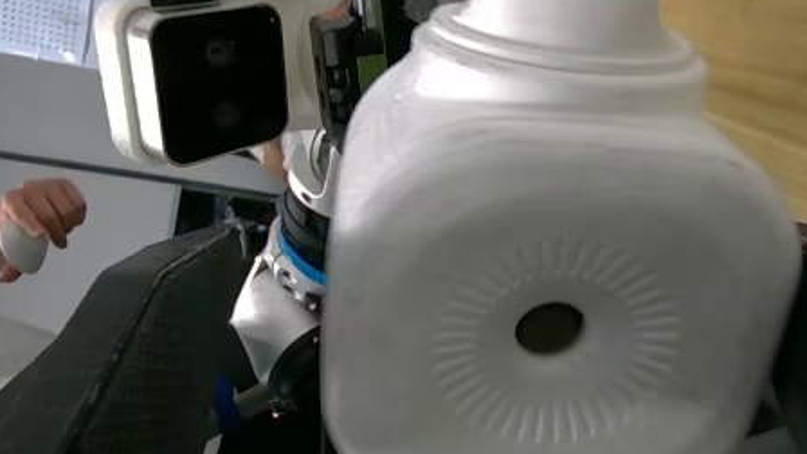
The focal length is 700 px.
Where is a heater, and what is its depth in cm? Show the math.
Position in the image: (552, 298)
Endpoints: (336, 199), (798, 265)
Span in the image = sqrt((798 - 336)^2 + (265 - 199)^2) = 467 px
Physical span: about 5.6 cm
Depth = focal length * physical span / span in the image = 700 * 5.6 / 467 = 8.4 cm
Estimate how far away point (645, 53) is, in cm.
7.9
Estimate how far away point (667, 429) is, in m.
0.089
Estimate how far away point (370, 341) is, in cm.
8.5
